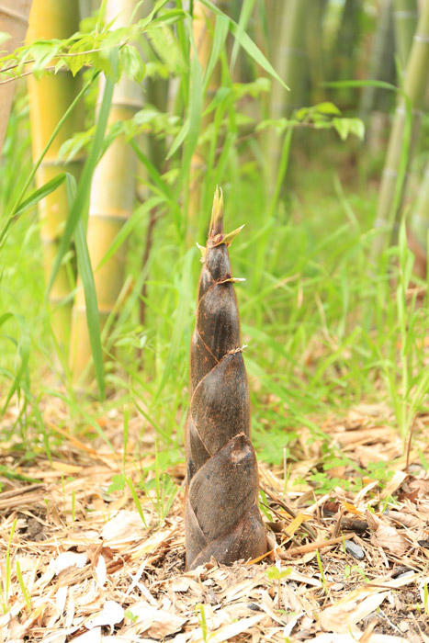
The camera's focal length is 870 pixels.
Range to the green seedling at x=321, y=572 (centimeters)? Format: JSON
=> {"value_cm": 81}
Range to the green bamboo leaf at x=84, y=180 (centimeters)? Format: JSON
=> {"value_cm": 85}
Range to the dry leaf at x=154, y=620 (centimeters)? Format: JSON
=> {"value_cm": 79}
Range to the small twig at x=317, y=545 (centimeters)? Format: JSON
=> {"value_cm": 86}
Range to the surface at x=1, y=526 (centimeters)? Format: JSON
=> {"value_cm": 96}
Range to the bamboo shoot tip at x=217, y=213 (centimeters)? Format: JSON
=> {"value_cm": 78}
